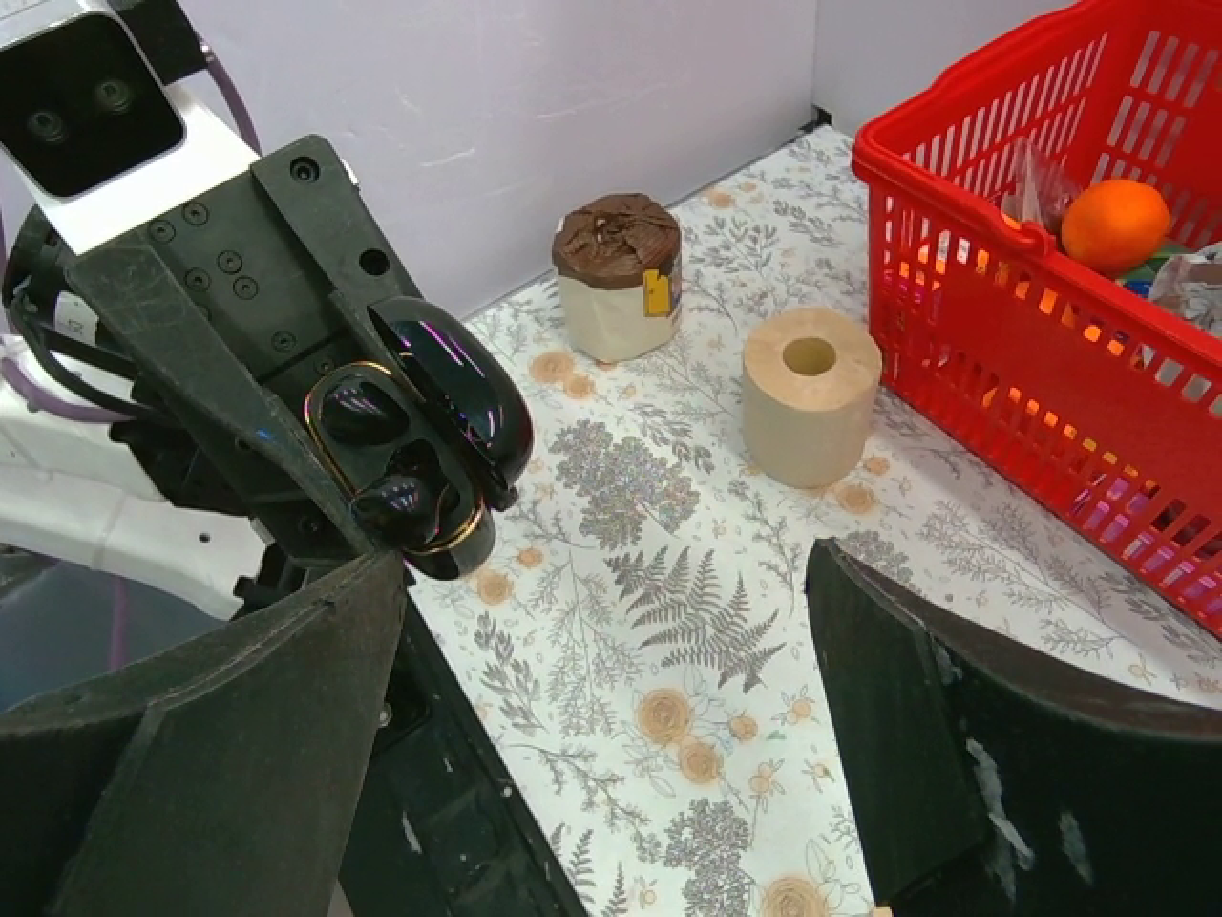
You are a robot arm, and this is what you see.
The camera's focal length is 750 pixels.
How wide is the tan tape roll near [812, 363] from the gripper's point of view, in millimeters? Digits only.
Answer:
99
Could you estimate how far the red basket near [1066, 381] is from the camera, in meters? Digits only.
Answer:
0.484
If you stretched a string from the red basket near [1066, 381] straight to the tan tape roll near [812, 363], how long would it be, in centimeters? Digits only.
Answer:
17.8
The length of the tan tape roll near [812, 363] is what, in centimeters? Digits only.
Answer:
14.3
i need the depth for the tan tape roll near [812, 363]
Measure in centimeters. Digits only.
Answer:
59.4
